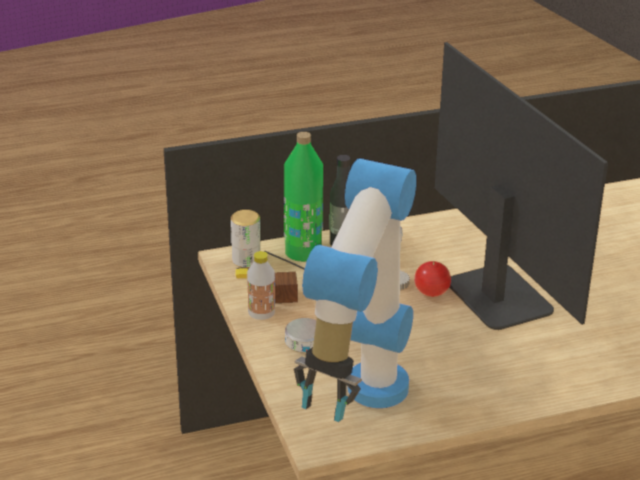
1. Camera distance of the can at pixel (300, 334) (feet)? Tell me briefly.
Roughly 9.1 feet.
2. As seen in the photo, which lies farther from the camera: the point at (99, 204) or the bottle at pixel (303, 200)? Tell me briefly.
The point at (99, 204) is further away.
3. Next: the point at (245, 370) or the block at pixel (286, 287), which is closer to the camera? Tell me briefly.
I'd say the block at pixel (286, 287).
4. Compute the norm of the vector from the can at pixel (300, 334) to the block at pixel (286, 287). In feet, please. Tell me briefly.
Around 0.5 feet, point to point.
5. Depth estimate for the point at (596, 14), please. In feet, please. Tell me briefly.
Depth: 20.2 feet.
